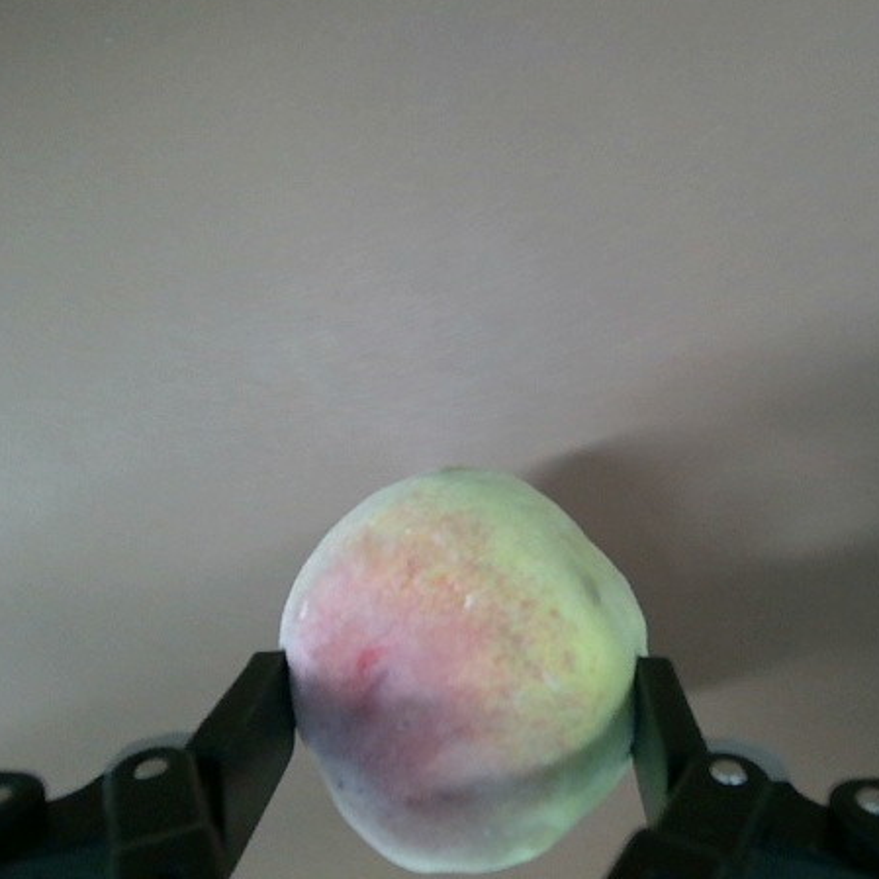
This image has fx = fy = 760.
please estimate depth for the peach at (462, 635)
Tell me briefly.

Seen from the camera, the peach at (462, 635) lies at a depth of 13 cm.

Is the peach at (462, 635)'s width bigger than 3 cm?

Yes.

